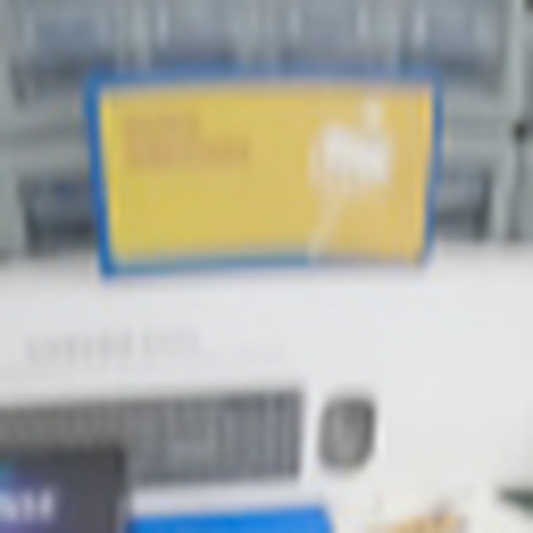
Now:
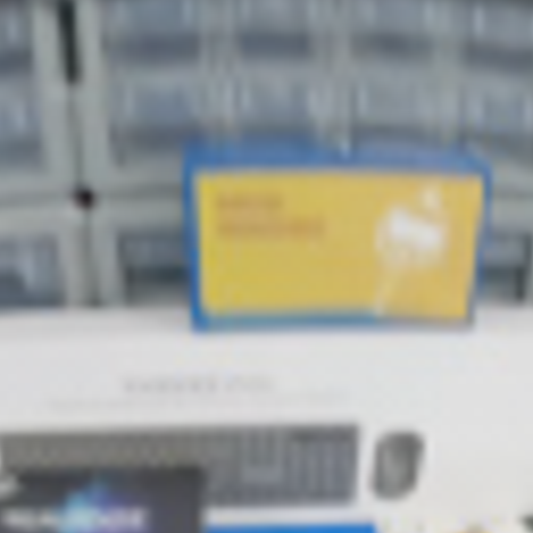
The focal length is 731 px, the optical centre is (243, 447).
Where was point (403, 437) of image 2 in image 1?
[354, 399]
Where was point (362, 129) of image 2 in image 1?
[293, 51]
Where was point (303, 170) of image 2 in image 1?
[224, 85]
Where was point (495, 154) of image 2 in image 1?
[445, 77]
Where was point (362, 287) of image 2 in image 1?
[297, 221]
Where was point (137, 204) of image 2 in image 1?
[41, 147]
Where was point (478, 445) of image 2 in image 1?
[441, 407]
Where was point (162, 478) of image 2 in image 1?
[77, 459]
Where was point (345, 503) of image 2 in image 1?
[290, 480]
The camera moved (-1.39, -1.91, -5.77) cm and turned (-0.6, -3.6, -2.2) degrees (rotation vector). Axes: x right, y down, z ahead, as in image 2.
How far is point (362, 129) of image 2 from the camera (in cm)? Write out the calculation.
In image 1: (293, 51)
Lens distortion: too large to triangulate
Depth ≈ 37.5 cm
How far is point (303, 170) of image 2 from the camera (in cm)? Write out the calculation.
In image 1: (224, 85)
Lens distortion: too large to triangulate
Depth ≈ 32.9 cm
